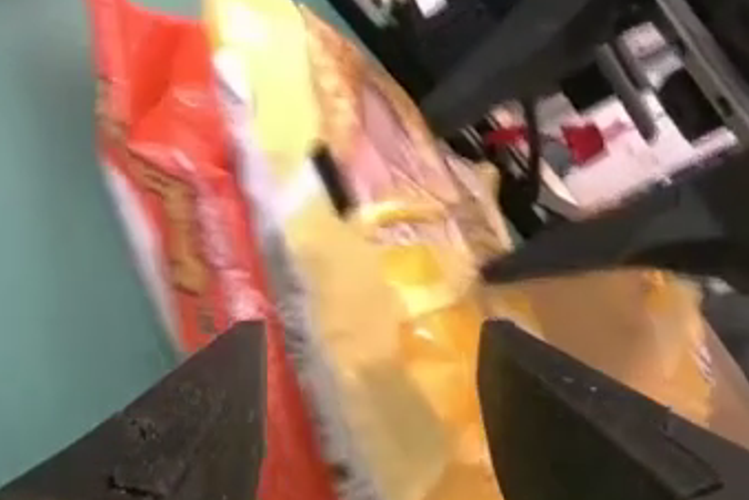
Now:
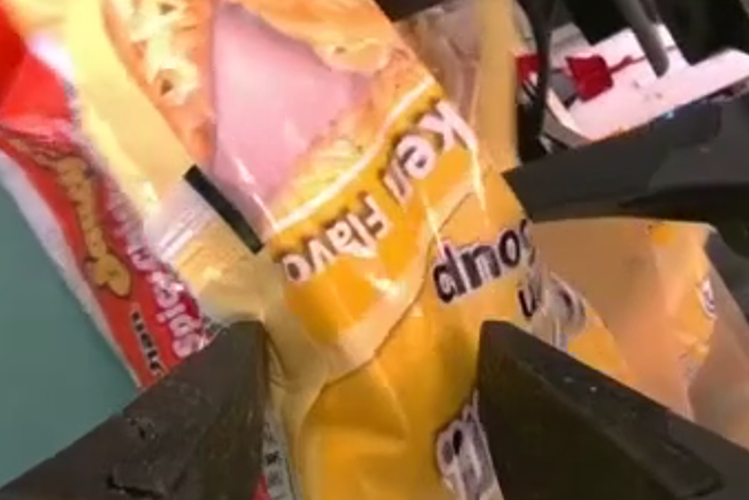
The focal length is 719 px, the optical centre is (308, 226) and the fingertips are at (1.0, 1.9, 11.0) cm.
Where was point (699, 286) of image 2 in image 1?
[696, 351]
